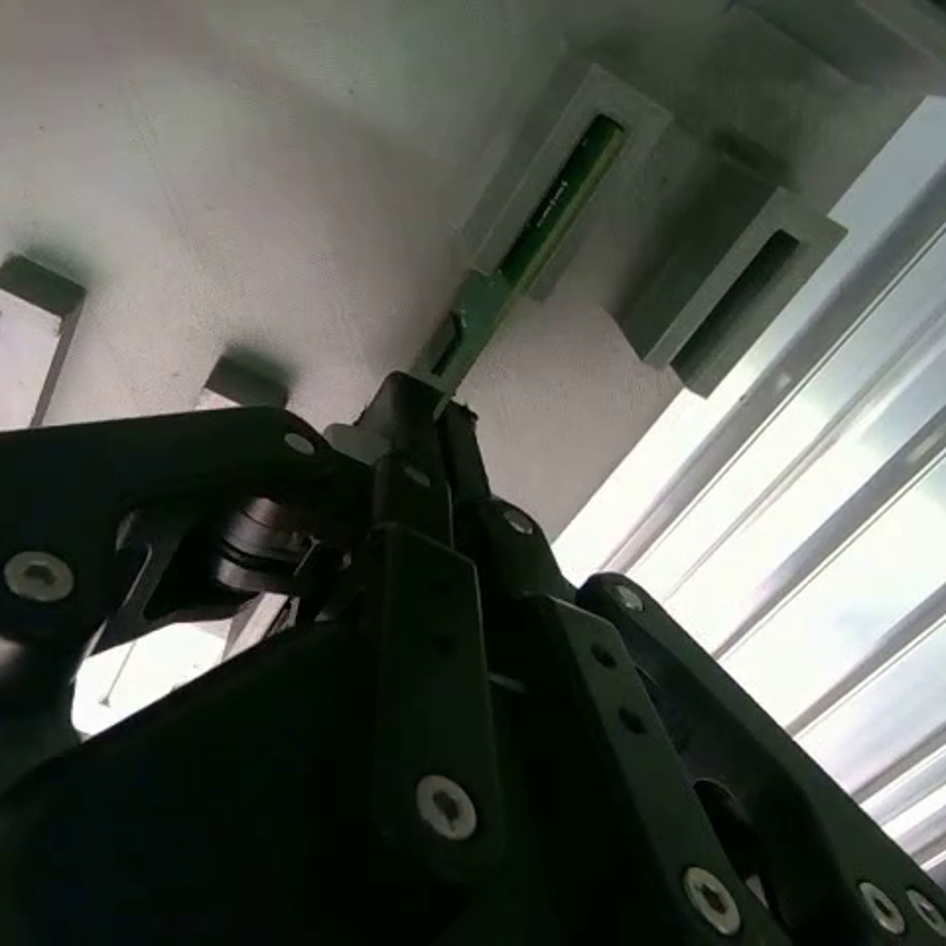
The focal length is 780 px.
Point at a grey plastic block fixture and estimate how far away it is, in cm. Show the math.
Location: (749, 241)
Endpoints: (673, 367), (784, 190)
Size in pixels = sqrt((784 - 673)**2 + (367 - 190)**2) = 209 px
Real size ~ 3.4 cm
Distance = focal length * real size / size in pixels = 780 * 3.4 / 209 = 12.7 cm
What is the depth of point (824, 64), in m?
0.134
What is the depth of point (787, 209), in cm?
12.4
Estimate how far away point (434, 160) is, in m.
0.145
